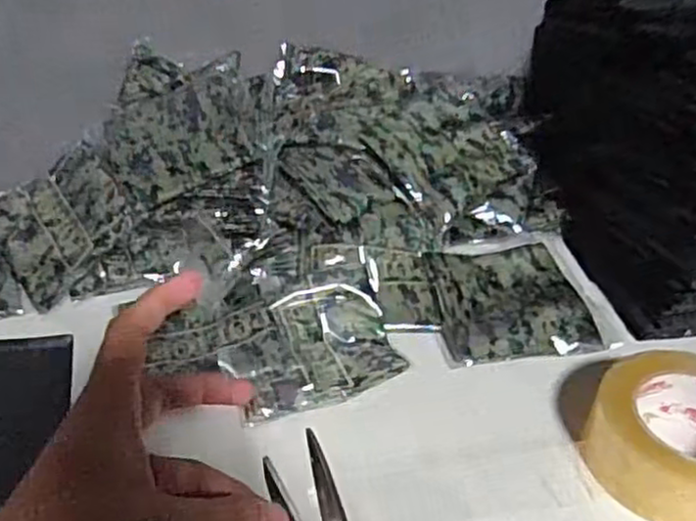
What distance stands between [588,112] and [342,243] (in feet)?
0.807

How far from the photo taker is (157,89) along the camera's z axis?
2.190ft

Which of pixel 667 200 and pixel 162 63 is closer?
pixel 667 200

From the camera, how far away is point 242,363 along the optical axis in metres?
0.540

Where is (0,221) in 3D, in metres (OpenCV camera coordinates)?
(-0.330, -0.038, 0.628)

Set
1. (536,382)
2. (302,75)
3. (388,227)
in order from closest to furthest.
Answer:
1. (536,382)
2. (388,227)
3. (302,75)

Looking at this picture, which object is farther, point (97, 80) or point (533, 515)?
point (97, 80)

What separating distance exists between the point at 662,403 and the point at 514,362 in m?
0.105

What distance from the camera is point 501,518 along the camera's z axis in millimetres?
480

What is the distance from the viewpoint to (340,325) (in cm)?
58.5

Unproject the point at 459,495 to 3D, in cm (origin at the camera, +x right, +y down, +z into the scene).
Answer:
(7.4, 16.2, 49.1)

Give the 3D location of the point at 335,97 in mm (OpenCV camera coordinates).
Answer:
(-16, -160, 699)

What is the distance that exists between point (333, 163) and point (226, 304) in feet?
0.529

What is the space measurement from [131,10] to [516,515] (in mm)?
542

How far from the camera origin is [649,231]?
1.974 feet

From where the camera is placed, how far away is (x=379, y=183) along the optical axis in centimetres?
63.8

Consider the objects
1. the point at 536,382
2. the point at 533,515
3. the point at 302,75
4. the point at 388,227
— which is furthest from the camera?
the point at 302,75

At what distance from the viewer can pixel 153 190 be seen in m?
0.589

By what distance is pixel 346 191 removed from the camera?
627 millimetres

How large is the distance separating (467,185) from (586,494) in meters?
0.286

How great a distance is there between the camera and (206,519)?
0.263 m

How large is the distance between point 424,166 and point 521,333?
0.572 feet

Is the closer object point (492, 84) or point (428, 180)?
point (428, 180)
